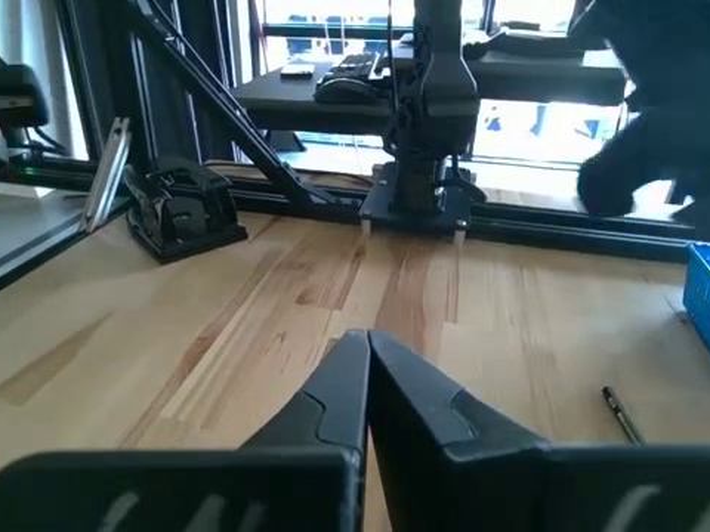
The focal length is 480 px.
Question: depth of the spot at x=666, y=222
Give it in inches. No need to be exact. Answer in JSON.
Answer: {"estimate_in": 22}

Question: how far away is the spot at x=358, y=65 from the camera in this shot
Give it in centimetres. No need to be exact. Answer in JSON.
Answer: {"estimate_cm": 103}

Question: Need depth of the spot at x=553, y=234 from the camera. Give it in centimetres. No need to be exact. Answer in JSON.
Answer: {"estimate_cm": 53}

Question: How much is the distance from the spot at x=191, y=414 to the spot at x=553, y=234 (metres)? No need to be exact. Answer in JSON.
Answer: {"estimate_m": 0.41}

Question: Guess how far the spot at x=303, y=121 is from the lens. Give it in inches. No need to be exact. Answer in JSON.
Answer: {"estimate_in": 36}

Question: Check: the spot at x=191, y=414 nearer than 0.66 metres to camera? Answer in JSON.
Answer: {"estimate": true}

